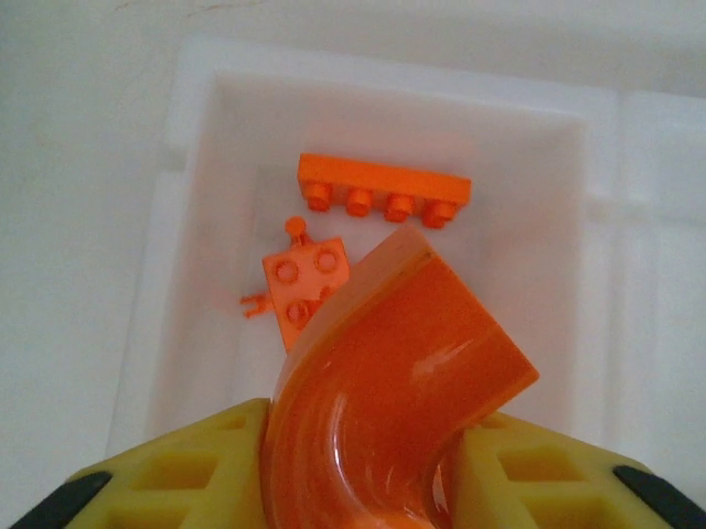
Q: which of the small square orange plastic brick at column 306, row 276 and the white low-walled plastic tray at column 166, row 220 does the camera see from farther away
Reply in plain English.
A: Farther: the small square orange plastic brick
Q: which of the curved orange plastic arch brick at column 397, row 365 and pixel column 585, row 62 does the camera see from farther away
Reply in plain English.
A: Farther: pixel column 585, row 62
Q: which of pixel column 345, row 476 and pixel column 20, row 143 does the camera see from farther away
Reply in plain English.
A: Farther: pixel column 20, row 143
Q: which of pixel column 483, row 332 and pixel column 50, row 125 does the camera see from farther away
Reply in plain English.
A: Farther: pixel column 50, row 125
